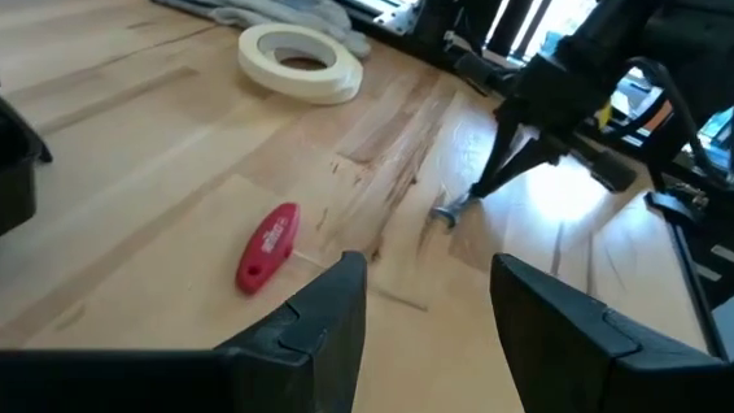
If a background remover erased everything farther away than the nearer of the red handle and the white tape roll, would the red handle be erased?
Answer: no
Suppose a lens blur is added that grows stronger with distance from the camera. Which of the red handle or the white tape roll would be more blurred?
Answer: the white tape roll
